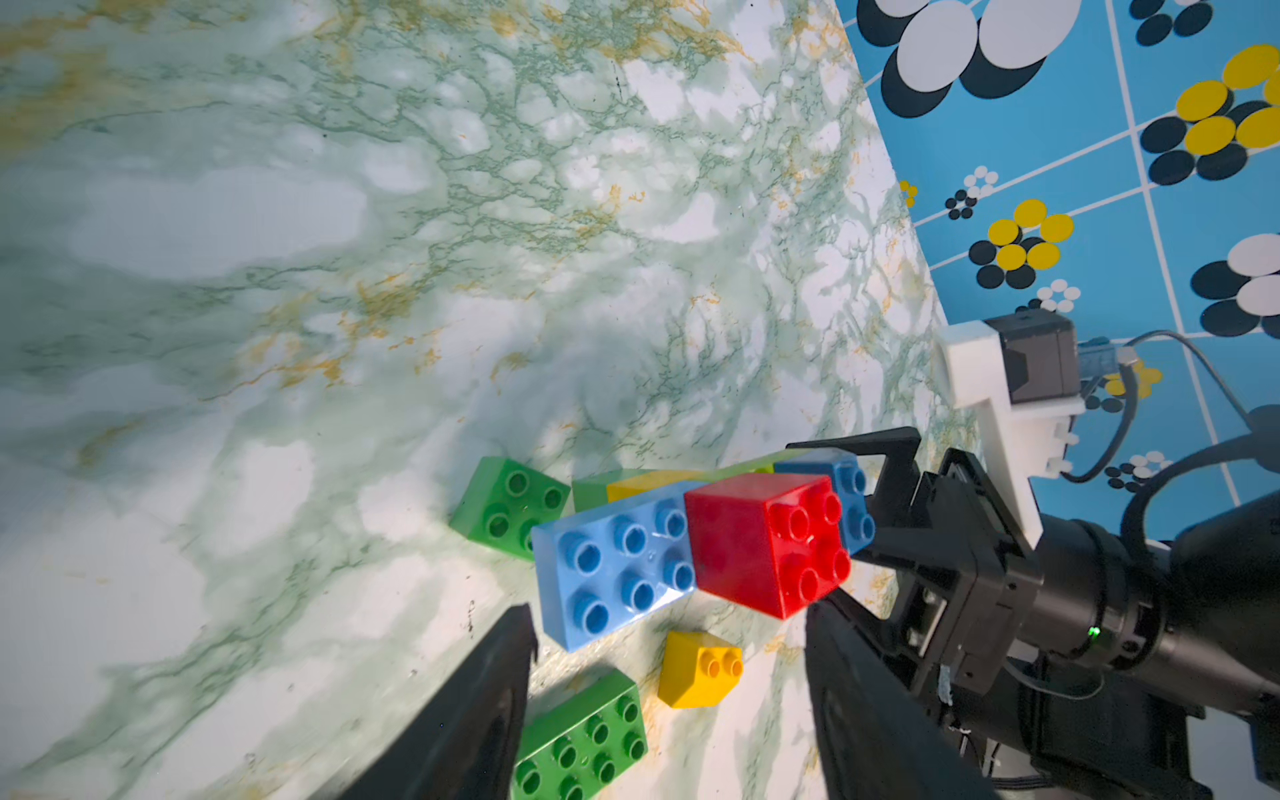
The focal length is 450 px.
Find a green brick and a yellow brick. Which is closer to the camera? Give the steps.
Green brick: pixel (513, 498), depth ≈ 17.8 cm
Yellow brick: pixel (700, 659), depth ≈ 23.2 cm
Compare the depths: 17.8 < 23.2
Closer: green brick
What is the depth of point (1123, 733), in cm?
28.9
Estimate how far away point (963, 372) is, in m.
0.18
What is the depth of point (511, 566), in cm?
21.0
